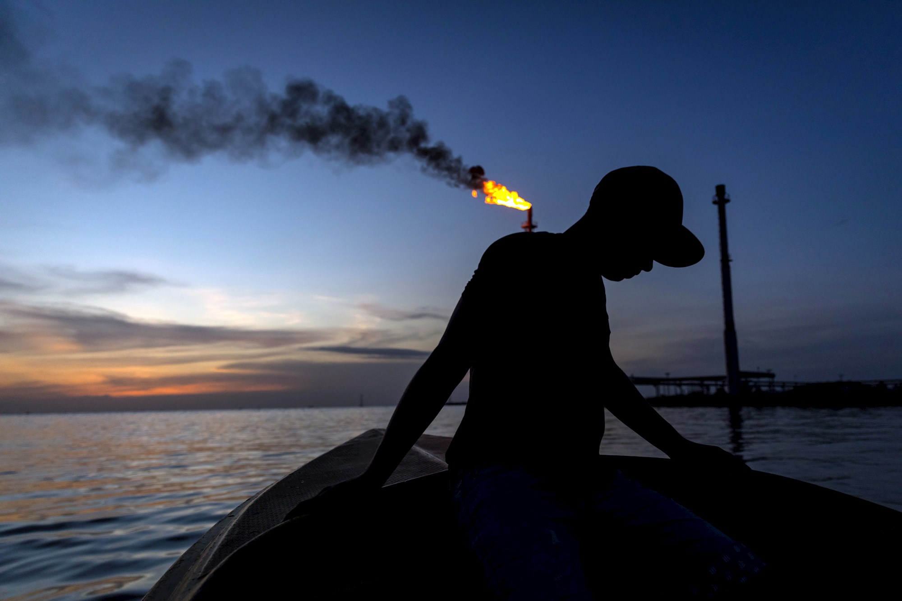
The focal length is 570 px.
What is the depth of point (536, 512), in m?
0.987
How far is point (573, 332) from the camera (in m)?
1.165
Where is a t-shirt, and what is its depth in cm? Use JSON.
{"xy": [534, 355], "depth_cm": 111.7}
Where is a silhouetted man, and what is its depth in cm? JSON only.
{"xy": [562, 412], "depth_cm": 111.4}
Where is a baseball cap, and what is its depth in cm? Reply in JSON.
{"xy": [648, 211], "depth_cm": 122.1}
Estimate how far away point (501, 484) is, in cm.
102.8
